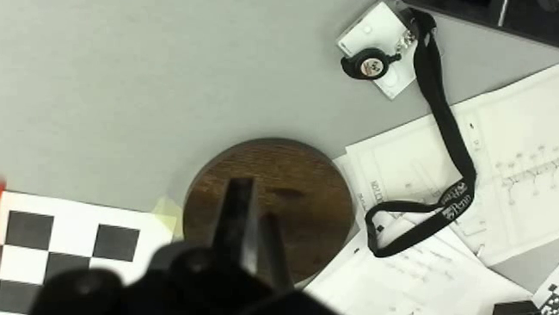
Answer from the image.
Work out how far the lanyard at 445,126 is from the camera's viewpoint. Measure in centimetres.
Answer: 60.5
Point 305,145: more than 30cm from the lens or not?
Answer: yes
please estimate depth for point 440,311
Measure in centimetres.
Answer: 71.4
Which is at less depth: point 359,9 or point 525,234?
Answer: point 359,9
